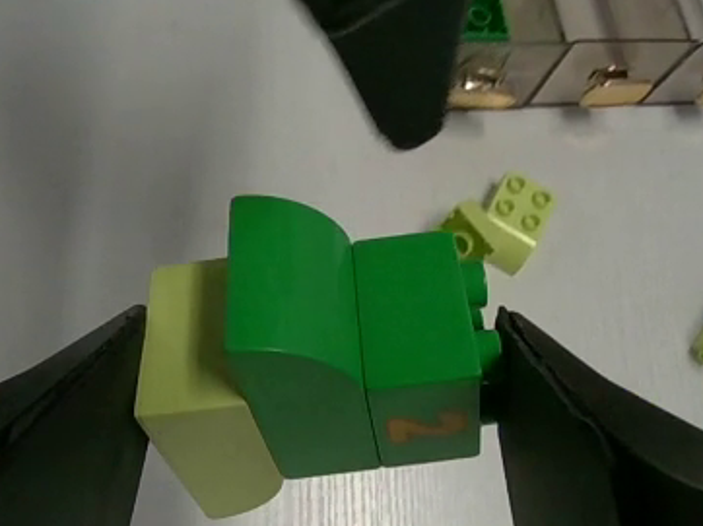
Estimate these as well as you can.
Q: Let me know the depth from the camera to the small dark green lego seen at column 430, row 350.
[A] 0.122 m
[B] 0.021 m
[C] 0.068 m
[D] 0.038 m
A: [A] 0.122 m
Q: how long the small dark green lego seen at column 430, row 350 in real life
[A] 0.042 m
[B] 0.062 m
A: [A] 0.042 m
